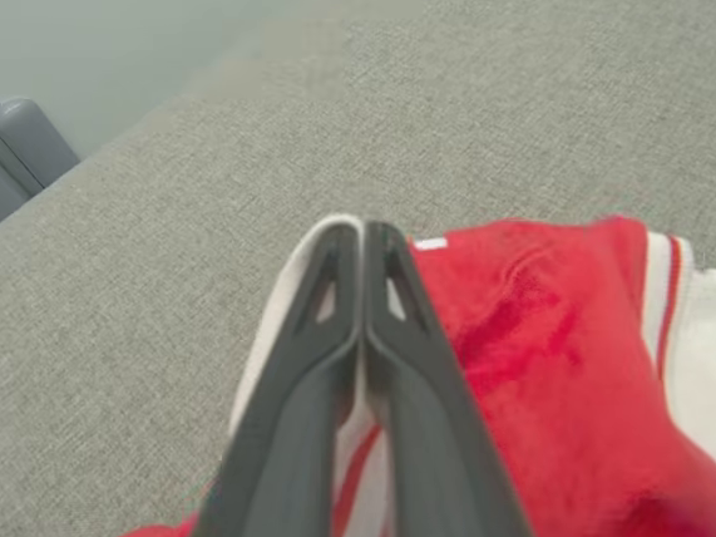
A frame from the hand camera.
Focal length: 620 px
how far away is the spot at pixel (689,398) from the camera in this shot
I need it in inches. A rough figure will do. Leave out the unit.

6

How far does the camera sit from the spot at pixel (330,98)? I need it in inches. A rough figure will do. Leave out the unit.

11

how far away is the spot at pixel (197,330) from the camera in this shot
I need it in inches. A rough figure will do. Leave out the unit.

9

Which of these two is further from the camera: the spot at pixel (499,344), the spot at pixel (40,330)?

spot at pixel (40,330)

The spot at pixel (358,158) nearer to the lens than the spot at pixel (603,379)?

no

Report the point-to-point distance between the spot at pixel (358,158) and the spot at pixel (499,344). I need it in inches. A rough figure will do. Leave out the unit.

6

